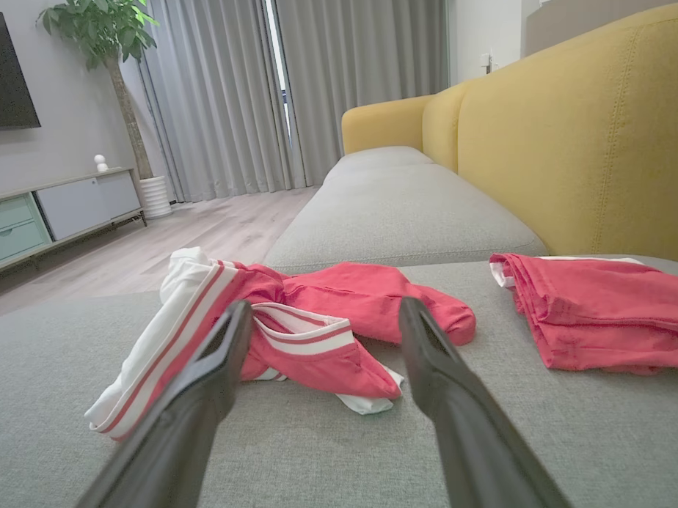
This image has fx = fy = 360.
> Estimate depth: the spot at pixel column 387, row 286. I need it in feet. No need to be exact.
1ft
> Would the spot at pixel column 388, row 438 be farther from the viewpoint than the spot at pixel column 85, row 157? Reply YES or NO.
NO
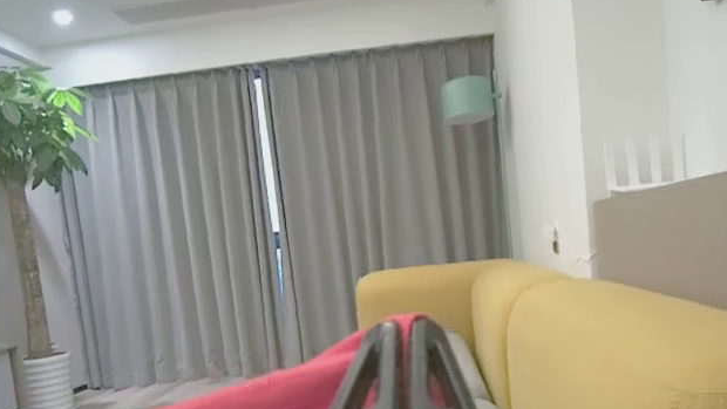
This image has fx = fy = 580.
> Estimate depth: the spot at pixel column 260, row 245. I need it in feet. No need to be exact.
13ft
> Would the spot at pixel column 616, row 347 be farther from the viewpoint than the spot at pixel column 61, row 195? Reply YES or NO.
NO
